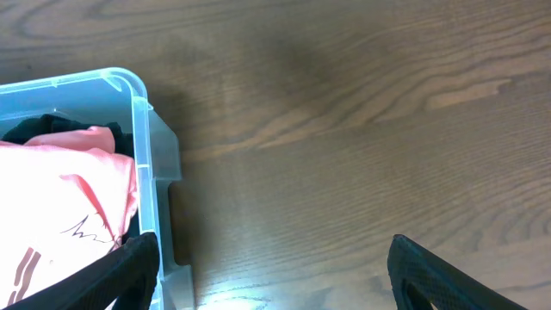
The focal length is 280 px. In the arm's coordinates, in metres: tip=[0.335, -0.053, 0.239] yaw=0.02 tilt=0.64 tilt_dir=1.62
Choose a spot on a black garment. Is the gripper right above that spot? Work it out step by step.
Black garment: pixel (50, 124)
Going straight down, the gripper lands at: (278, 224)
Offset right in the picture ≈ -0.211 m
Offset up in the picture ≈ 0.091 m
Picture right, in the arm's axes = (cos(yaw), sin(yaw)) = (cos(0.02), sin(0.02)) = (1.000, 0.020)
Picture up, in the arm's axes = (-sin(yaw), cos(yaw)) = (-0.020, 1.000)
Move = offset right × picture right + offset up × picture up = -0.211 × (1.000, 0.020) + 0.091 × (-0.020, 1.000) = (-0.213, 0.087) m
New position = tip + move = (0.335, -0.053) + (-0.213, 0.087) = (0.122, 0.034) m
Length of the move = √((-0.213)² + 0.087²) = 0.230 m
Lined up (within 0.02 m)? 0.230 ≥ 0.02, so no
